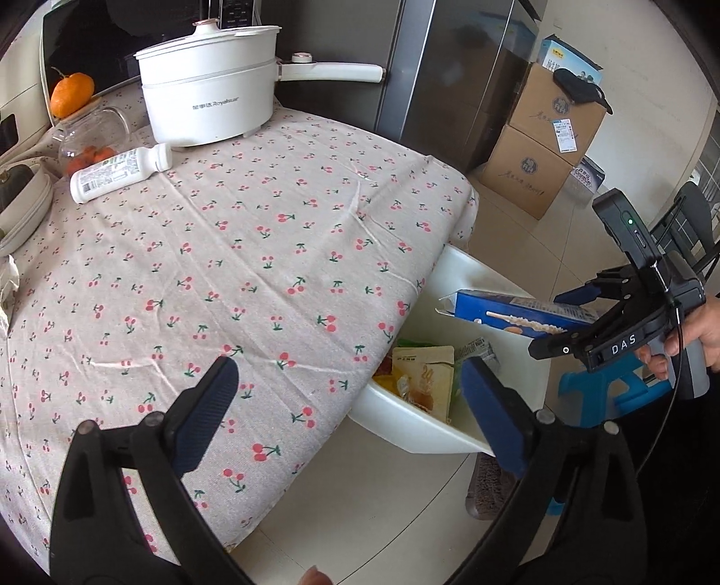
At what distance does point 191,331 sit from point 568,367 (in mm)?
849

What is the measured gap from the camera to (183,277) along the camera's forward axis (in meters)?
0.211

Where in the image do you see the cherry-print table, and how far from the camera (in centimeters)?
(251, 251), 23.9 centimeters

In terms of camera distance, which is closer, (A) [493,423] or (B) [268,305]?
(A) [493,423]

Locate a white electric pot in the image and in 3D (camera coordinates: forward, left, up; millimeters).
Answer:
(206,102), at (275, 188, 240)

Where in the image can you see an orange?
(73, 94)

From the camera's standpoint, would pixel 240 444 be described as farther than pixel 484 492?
No

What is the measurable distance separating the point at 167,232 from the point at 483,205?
0.993 metres

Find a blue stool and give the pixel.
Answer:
(598,395)

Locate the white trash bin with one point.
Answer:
(490, 274)

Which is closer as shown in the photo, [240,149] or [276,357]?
[276,357]

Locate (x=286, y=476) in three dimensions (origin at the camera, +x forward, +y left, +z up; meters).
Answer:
(0.143, 0.040, -0.124)

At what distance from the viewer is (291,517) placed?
1.067ft

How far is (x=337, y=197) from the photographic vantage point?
0.297 m

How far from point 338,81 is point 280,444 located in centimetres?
68.0

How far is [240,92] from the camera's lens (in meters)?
0.293

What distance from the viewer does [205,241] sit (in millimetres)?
238

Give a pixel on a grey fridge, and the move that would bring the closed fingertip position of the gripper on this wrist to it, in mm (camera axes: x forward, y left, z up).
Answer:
[449,67], offset (303, -220, 503)

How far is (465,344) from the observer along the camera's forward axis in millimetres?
419

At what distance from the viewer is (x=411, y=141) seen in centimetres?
55.2

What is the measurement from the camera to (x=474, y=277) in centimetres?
35.2

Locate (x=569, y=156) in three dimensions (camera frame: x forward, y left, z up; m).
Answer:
(0.711, -0.836, 0.480)

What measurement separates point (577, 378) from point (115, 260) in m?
0.887
